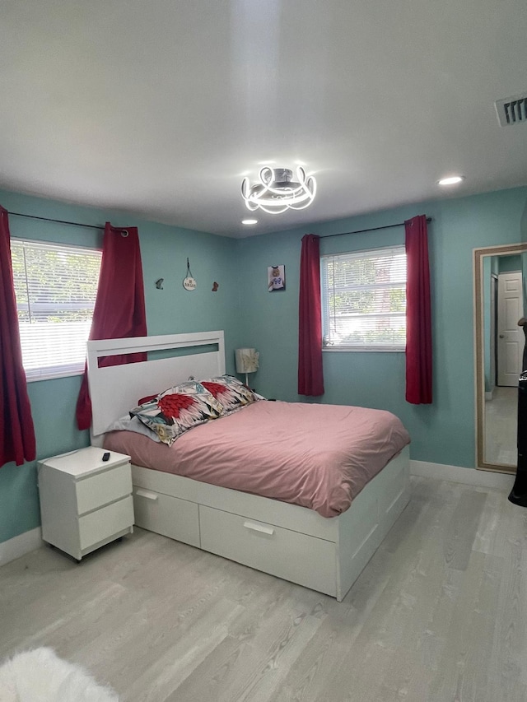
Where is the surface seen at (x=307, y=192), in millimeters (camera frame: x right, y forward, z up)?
(272, 2559, 981)

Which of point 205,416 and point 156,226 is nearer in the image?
point 205,416

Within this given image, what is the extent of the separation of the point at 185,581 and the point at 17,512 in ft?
4.23

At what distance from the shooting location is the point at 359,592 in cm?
225

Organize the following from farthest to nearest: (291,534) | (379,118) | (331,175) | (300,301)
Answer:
(300,301) → (331,175) → (291,534) → (379,118)

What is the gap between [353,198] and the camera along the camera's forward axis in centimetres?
337

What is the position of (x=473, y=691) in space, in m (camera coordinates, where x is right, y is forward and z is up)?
(0.83, 1.63, -1.34)

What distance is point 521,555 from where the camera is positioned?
251 cm

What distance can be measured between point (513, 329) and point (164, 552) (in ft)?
10.3

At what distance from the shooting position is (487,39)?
1.43 meters

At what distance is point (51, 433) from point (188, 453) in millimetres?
1056

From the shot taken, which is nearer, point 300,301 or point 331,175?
point 331,175

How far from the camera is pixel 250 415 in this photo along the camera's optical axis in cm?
347

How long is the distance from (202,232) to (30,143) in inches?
92.4

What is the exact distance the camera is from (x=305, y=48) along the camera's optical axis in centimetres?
144

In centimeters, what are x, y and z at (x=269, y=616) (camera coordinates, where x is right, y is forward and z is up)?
(3, 209, -134)

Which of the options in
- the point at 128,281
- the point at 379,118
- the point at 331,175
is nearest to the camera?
the point at 379,118

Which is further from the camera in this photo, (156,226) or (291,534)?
(156,226)

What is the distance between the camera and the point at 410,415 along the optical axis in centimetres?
386

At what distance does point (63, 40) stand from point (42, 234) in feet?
6.09

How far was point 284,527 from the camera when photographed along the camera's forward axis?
7.72ft

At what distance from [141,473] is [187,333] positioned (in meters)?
1.53

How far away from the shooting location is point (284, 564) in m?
2.37
